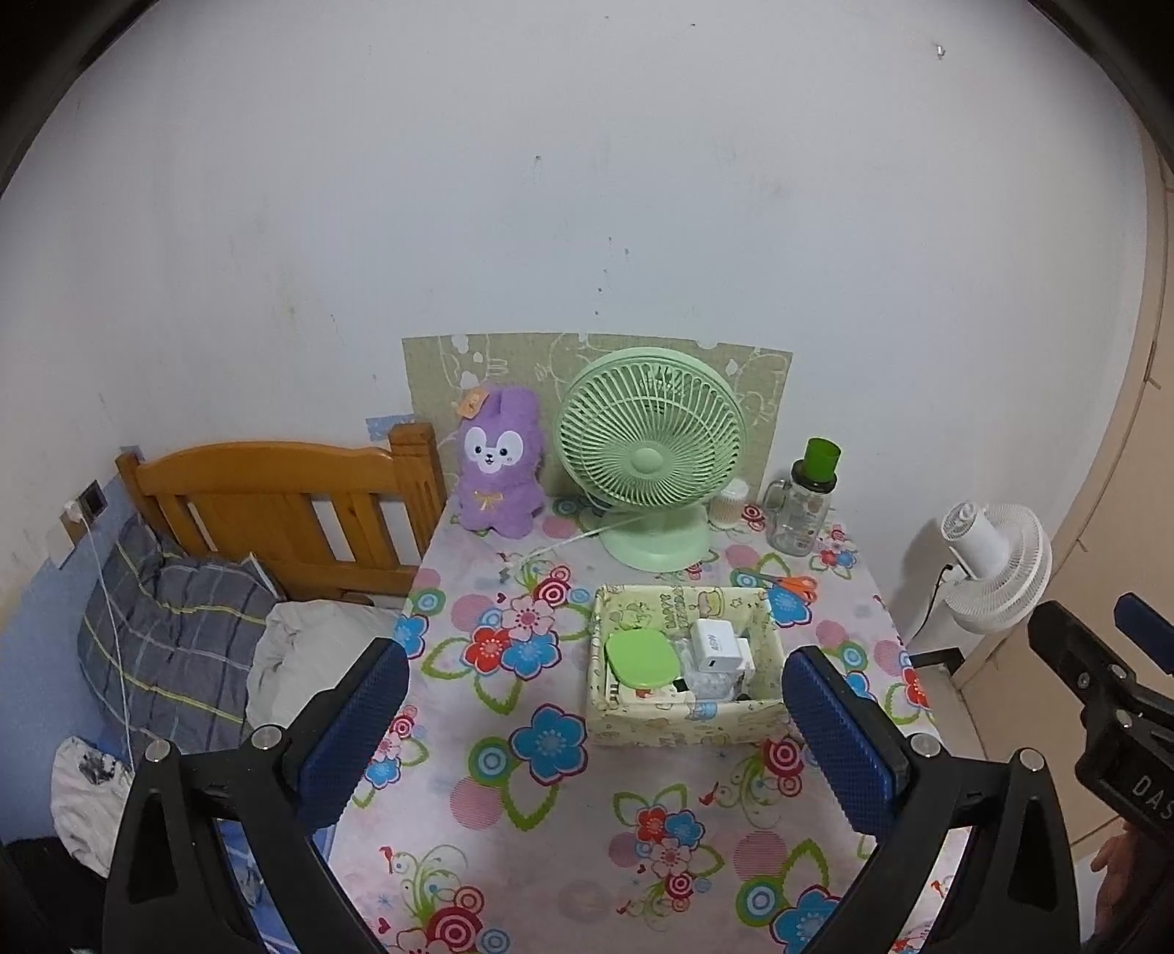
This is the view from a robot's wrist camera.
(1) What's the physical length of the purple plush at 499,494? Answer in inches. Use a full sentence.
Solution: The estimated length of the purple plush at 499,494 is 8.8 in.
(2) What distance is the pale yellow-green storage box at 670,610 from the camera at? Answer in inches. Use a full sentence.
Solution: Measured from the camera, the pale yellow-green storage box at 670,610 is 20.0 in away.
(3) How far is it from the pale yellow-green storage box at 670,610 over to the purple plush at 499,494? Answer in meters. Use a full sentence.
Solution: The pale yellow-green storage box at 670,610 and the purple plush at 499,494 sit about 0.305 m from each other.
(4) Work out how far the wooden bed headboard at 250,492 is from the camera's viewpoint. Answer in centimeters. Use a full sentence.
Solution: The z-distance from the camera to the wooden bed headboard at 250,492 is 73.4 cm.
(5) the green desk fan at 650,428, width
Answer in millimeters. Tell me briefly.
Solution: The green desk fan at 650,428 is roughly 213 mm across.
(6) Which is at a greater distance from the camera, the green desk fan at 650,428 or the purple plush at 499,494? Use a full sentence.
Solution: Comparing the green desk fan at 650,428 with the purple plush at 499,494, the object at greater depth is the purple plush.
